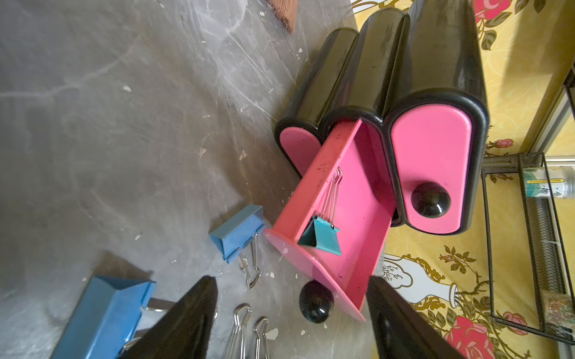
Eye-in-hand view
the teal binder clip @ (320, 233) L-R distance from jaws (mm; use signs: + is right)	30
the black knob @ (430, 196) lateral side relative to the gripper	right
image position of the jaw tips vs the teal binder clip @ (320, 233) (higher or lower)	lower
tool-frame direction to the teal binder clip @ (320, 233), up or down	down
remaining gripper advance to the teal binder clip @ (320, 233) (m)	0.083
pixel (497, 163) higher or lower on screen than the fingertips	higher
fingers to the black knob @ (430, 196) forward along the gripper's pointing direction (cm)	9.1
